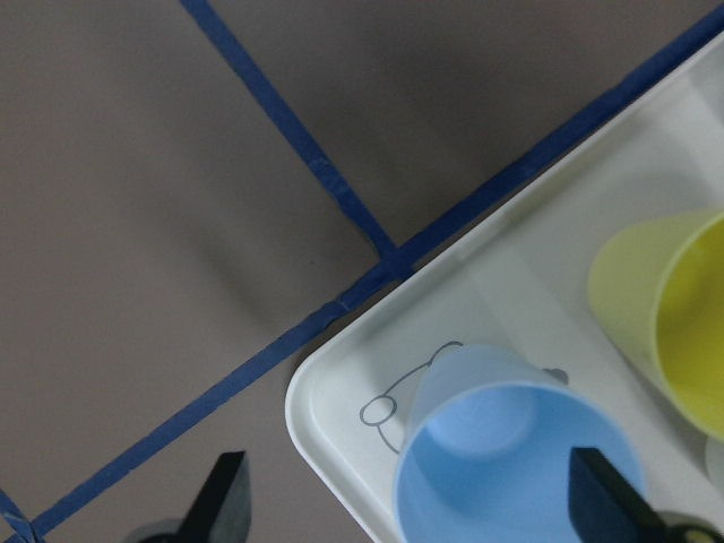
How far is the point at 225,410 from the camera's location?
0.249 meters

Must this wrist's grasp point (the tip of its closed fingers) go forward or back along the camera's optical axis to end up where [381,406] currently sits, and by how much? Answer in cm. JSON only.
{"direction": "forward", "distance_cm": 8.1}

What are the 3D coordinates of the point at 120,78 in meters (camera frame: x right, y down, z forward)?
(-0.109, -0.087, 0.234)

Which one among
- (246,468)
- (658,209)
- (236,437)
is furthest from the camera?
(236,437)

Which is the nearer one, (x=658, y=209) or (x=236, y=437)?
(x=658, y=209)

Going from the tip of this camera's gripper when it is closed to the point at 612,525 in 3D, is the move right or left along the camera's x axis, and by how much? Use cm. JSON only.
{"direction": "right", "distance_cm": 4.4}

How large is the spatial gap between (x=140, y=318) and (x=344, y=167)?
11.9 cm

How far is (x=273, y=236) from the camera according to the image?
0.238 m

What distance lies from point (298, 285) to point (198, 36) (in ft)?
0.386

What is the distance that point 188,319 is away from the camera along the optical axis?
0.245m

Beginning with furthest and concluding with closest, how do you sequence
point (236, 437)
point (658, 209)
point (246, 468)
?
1. point (236, 437)
2. point (658, 209)
3. point (246, 468)

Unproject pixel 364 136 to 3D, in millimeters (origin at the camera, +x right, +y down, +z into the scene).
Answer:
(0, -60, 230)

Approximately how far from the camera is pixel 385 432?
0.797 feet

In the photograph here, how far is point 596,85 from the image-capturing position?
0.221 m

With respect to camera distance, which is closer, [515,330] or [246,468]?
[246,468]

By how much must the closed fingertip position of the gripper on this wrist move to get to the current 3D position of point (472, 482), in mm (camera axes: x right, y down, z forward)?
(32, 30, 59)

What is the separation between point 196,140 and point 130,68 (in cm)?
4.3

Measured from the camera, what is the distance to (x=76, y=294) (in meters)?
0.247

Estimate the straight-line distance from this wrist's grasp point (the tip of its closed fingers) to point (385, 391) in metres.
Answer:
0.081

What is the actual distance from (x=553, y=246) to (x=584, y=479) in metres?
0.117

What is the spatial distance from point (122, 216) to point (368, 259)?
4.52 inches

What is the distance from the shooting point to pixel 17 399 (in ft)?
0.839

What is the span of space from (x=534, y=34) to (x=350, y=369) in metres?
0.165

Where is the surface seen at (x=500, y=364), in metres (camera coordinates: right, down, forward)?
(0.051, 0.034, 0.196)

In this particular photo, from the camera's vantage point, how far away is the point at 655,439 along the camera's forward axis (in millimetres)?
233

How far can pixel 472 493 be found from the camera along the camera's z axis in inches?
8.36

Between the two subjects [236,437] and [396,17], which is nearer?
[396,17]
